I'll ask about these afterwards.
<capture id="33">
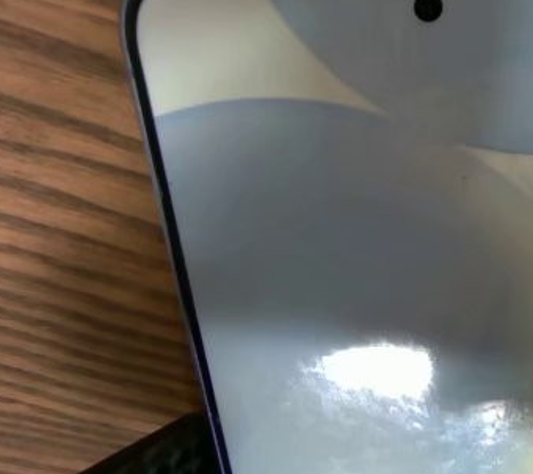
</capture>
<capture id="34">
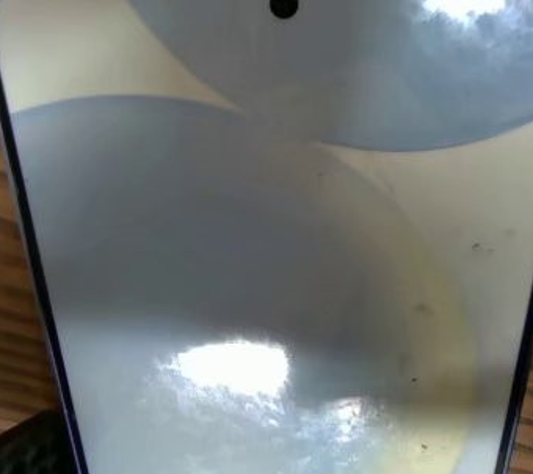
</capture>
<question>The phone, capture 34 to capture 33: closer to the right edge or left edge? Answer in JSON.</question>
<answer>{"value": "right edge"}</answer>
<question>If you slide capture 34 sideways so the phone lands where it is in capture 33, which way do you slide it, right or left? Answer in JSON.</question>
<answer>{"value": "right"}</answer>
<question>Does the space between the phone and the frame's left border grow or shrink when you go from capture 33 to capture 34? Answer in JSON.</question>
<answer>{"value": "shrink"}</answer>
